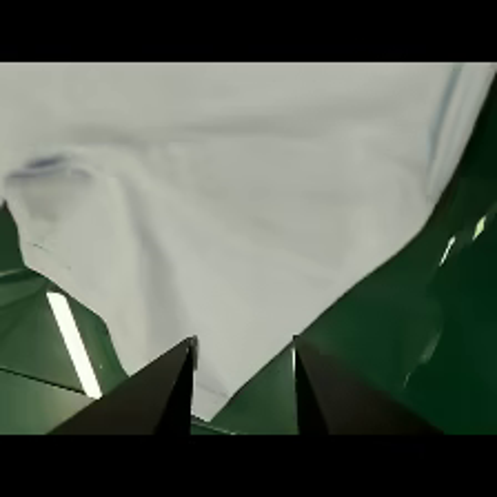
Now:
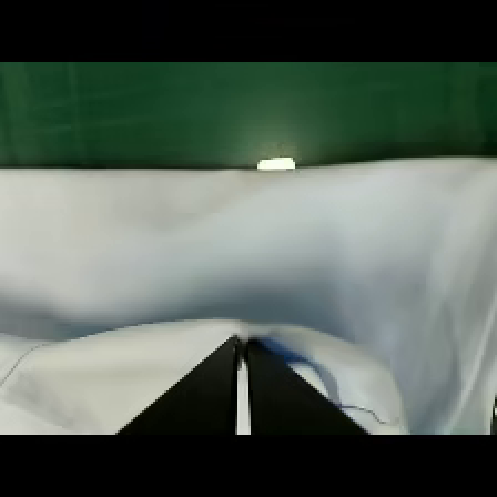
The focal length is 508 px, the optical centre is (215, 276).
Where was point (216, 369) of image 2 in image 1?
on the gripper
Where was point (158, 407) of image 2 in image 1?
on the gripper
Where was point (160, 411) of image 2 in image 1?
on the gripper
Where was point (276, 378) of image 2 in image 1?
on the gripper
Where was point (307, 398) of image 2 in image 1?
on the gripper
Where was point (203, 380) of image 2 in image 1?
on the gripper
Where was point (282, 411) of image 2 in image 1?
on the gripper
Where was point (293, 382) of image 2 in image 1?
on the gripper
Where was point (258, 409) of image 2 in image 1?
on the gripper
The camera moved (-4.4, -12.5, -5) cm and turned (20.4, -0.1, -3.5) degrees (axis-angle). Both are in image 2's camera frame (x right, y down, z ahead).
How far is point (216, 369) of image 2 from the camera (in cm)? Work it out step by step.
In image 1: it moves with the camera, so can't triangulate
Estimated depth ≈ 13.9 cm
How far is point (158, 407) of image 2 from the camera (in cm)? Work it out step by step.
In image 1: it moves with the camera, so can't triangulate
Estimated depth ≈ 11.6 cm
